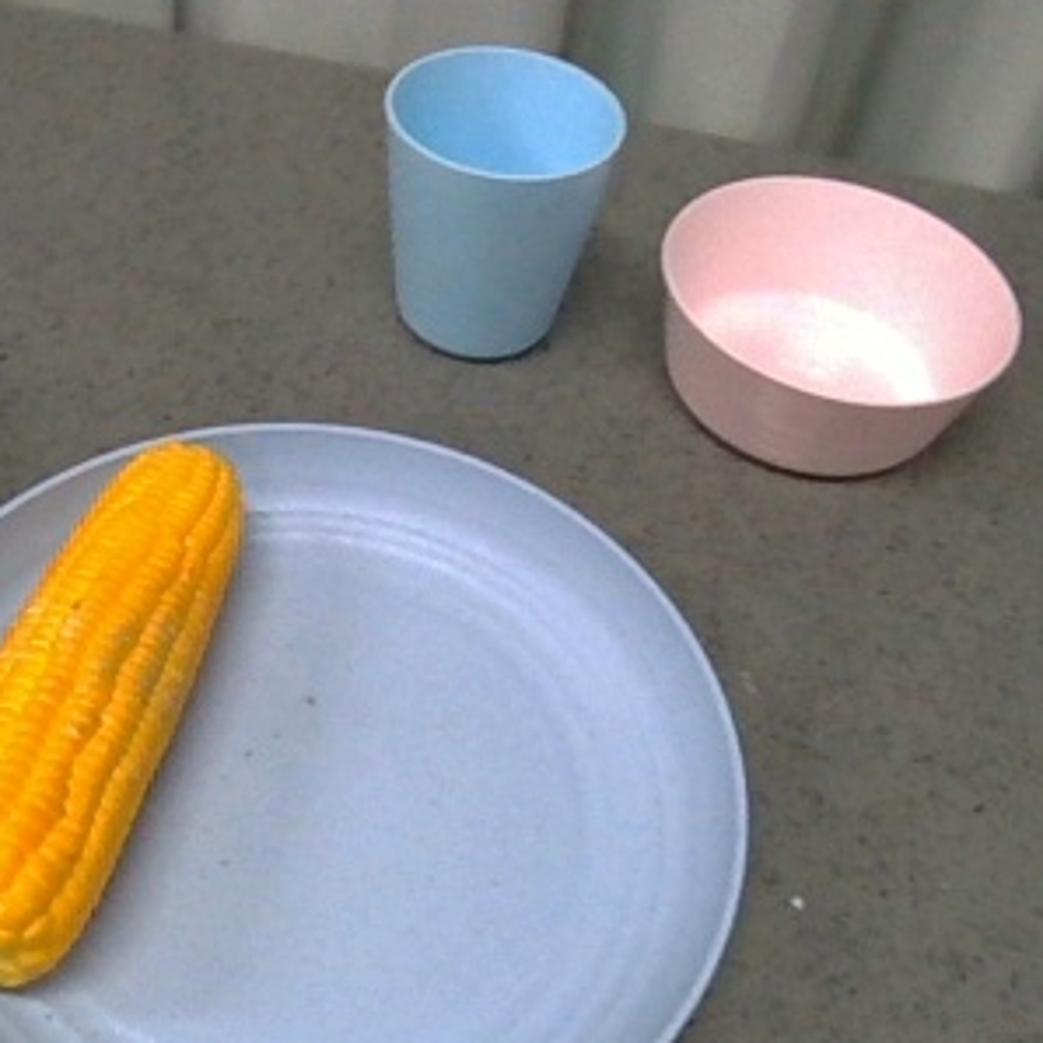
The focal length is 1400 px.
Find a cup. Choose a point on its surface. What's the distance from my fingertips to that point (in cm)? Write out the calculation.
Where the fingertips would meet: pixel (492, 897), depth ≈ 10.0 cm
Cup: pixel (502, 131), depth ≈ 48.2 cm
Forward = object depth - fingertip depth = 48.2 - 10.0 = 38.2 cm
Right of the fingertips ≈ 3.3 cm
Down from the fingertips ≈ -17.9 cm
Straight-line distance = √(forward² + right² + down²) = √(38.2² + 3.3² + (-17.9)²) = 42.3 cm
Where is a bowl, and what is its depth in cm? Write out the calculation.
Position in the image: (838, 323)
Opposite edges: (666, 325), (1020, 325)
Apparent span = 1020 - 666 = 354 px
Actual span ≈ 11.7 cm
Depth = focal length × actual span / apparent span = 1400 × 11.7 / 354 = 46.3 cm
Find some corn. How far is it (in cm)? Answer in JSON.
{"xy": [26, 796], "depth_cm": 30.2}
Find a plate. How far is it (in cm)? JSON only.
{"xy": [418, 915], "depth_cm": 34.2}
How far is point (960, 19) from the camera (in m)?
0.571
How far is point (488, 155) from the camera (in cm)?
48.6
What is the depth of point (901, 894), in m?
0.362
